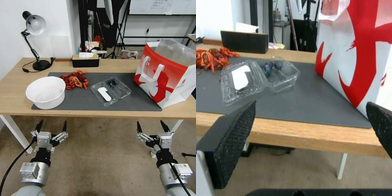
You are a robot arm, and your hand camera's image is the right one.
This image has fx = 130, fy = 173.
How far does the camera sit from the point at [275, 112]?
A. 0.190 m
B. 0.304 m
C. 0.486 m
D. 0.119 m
B. 0.304 m
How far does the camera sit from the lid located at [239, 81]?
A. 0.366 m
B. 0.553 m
A. 0.366 m
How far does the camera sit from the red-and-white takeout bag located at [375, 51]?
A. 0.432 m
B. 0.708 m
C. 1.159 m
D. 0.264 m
D. 0.264 m
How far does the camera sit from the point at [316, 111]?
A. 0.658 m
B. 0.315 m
B. 0.315 m
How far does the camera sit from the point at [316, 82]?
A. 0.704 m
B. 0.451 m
B. 0.451 m
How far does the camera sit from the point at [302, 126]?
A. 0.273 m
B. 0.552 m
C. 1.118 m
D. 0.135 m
A. 0.273 m
